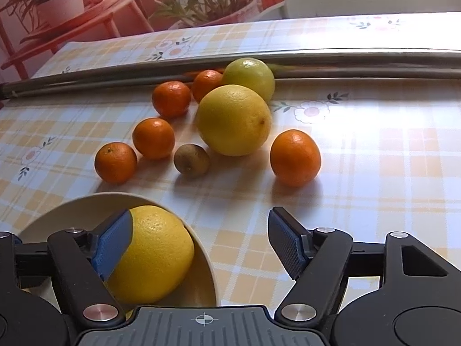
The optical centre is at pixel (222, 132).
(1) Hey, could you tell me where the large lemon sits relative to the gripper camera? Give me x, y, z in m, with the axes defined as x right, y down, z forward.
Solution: [0.022, -0.010, 0.239]
